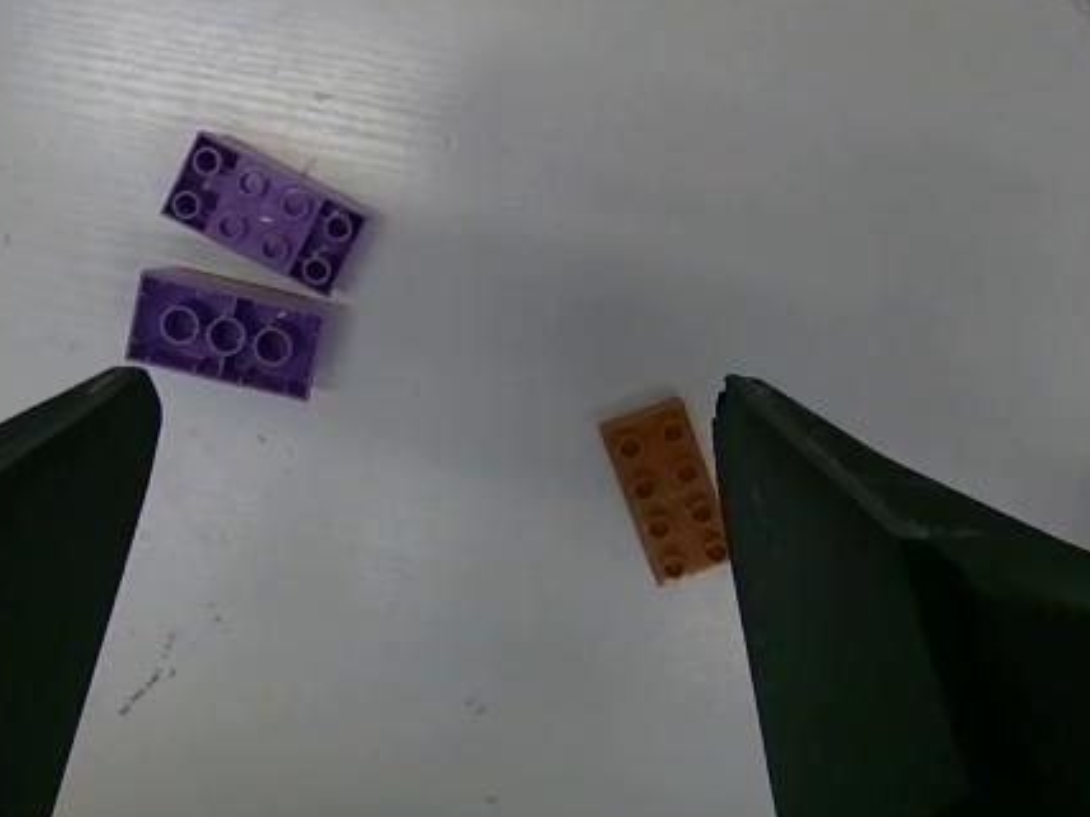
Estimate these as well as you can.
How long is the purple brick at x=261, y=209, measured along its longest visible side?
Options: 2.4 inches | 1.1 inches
2.4 inches

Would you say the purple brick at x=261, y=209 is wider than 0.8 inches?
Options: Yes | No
Yes

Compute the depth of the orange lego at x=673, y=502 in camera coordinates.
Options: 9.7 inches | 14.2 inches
14.2 inches

